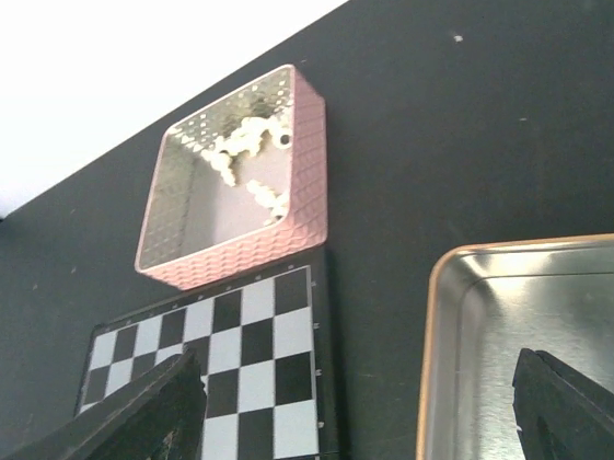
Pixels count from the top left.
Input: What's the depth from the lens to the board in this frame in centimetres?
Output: 32.0 cm
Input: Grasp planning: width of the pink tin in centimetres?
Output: 18.4 cm
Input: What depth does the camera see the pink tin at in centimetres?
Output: 42.0 cm
